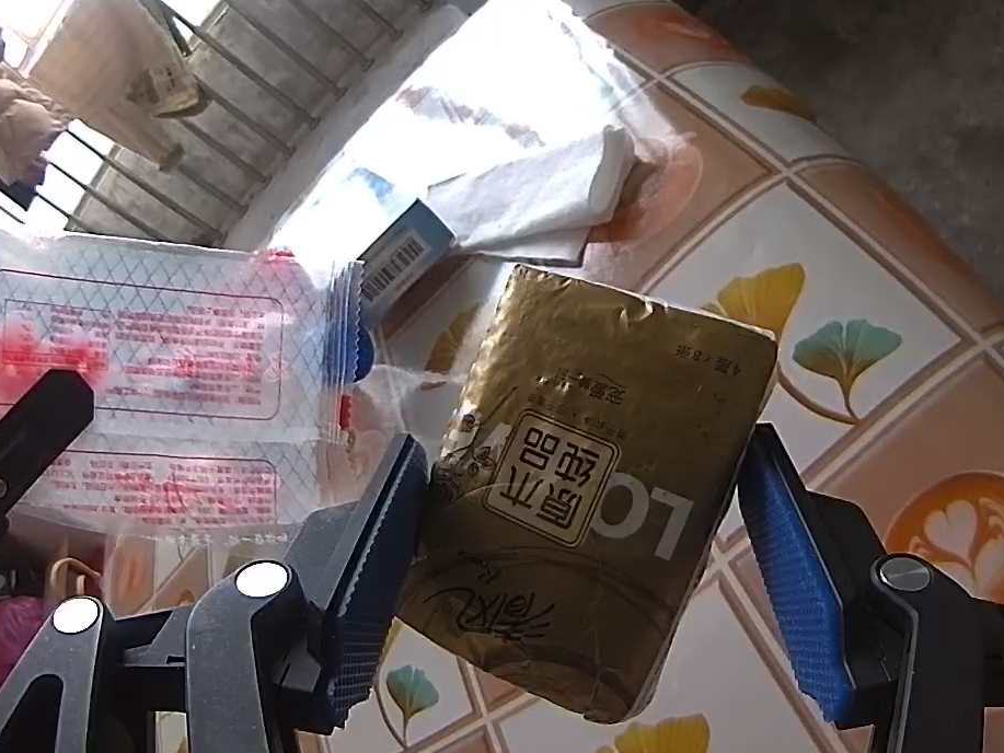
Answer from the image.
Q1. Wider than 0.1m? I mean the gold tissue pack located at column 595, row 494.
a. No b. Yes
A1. a

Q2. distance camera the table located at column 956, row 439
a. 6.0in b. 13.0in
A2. a

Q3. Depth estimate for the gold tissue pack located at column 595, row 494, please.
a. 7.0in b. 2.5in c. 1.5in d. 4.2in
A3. d

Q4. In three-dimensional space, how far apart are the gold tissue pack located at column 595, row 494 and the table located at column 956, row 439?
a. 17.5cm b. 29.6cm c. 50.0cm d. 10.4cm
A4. d

